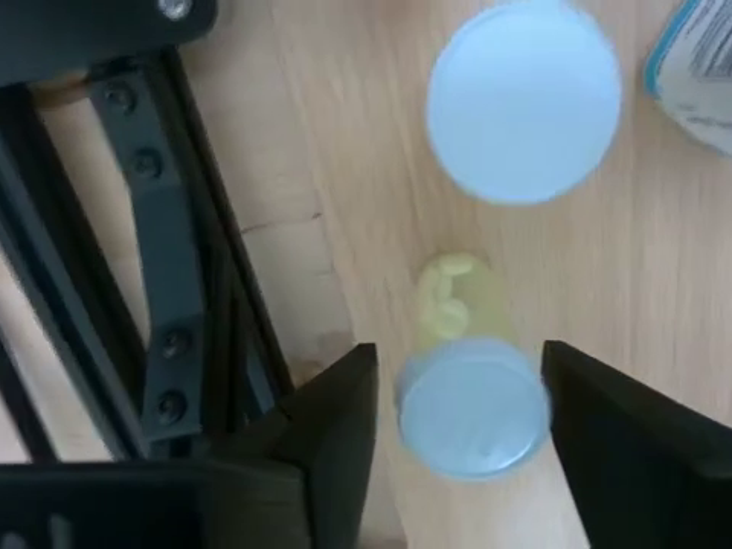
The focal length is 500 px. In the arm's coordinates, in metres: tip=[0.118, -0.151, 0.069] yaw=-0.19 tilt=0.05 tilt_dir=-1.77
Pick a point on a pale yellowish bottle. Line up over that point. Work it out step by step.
Pale yellowish bottle: at (471, 395)
Spot straight below the gripper: (459, 365)
Gap right in the picture ≈ 0.000 m
Gap up in the picture ≈ 0.010 m, ignoring height (the point only appears below the landing spot because of the viewpoint)
Picture right, in the arm's axes = (cos(yaw), sin(yaw)) = (cos(-0.19), sin(-0.19)) = (0.982, -0.189)
Picture up, in the arm's axes = (-sin(yaw), cos(yaw)) = (0.189, 0.982)
Move = gap right × picture right + gap up × picture up = 0.000 × (0.982, -0.189) + 0.010 × (0.189, 0.982) = (0.002, 0.010) m
New position = tip + move = (0.118, -0.151) + (0.002, 0.010) = (0.120, -0.141) m
Length of the move = √(0.002² + 0.010²) = 0.010 m
Already lined up (within 0.02 m)? 0.010 < 0.02, so yes
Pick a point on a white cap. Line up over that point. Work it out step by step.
White cap: at (525, 83)
Spot straight below the gripper: (459, 365)
Gap right in the picture ≈ 0.005 m
Gap up in the picture ≈ 0.059 m
Picture right, in the arm's axes = (cos(yaw), sin(yaw)) = (cos(-0.19), sin(-0.19)) = (0.982, -0.189)
Picture up, in the arm's axes = (-sin(yaw), cos(yaw)) = (0.189, 0.982)
Move = gap right × picture right + gap up × picture up = 0.005 × (0.982, -0.189) + 0.059 × (0.189, 0.982) = (0.016, 0.057) m
New position = tip + move = (0.118, -0.151) + (0.016, 0.057) = (0.134, -0.094) m
Length of the move = √(0.016² + 0.057²) = 0.059 m
Already lined up (within 0.02 m)? 0.059 ≥ 0.02, so no
